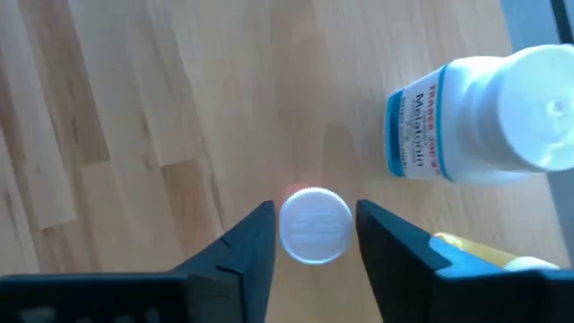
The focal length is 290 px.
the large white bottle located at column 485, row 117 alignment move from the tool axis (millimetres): 50 right / 37 up
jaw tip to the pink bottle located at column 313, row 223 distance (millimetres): 7
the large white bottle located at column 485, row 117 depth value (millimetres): 90
